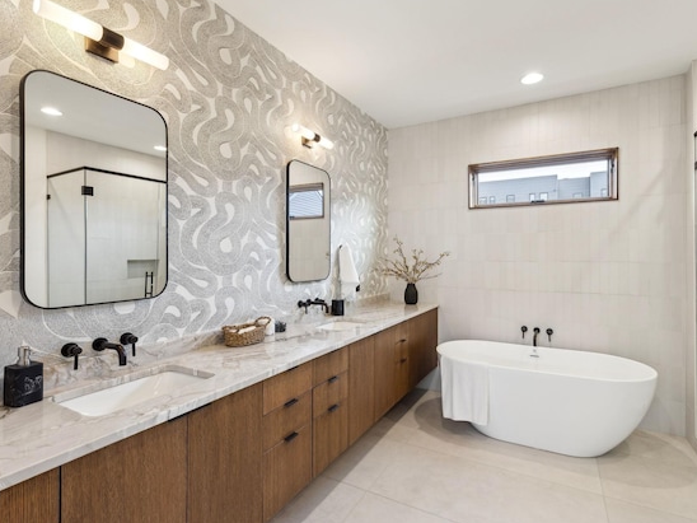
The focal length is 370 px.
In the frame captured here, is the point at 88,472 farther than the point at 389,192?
No

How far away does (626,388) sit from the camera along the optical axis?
2200mm

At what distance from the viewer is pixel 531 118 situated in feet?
10.5

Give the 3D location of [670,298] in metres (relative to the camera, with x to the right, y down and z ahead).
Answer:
(2.51, 0.29, 2.71)

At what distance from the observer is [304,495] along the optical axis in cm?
208

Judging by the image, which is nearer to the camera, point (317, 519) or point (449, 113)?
point (317, 519)

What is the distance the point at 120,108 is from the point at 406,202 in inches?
108

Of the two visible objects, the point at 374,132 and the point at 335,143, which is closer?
the point at 335,143

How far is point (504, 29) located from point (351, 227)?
1.85 meters

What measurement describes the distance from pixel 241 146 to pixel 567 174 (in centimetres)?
273

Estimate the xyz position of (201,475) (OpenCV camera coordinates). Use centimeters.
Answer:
(-51, 75, 132)

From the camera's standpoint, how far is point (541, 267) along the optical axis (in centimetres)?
318

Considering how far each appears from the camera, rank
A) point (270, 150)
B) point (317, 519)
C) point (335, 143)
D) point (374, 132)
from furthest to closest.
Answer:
point (374, 132)
point (335, 143)
point (270, 150)
point (317, 519)

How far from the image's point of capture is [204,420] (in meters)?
1.32

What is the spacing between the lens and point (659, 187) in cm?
274

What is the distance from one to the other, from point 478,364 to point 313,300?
129 centimetres

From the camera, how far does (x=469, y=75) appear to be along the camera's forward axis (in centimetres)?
277

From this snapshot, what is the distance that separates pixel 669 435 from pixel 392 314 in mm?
2303

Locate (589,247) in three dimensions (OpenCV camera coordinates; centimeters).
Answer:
(204, -12, 298)

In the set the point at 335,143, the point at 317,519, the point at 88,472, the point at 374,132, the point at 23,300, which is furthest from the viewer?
the point at 374,132

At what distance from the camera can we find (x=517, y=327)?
3.27 m

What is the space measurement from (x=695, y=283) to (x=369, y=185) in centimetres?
269

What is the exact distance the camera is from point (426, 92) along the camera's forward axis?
3.06m
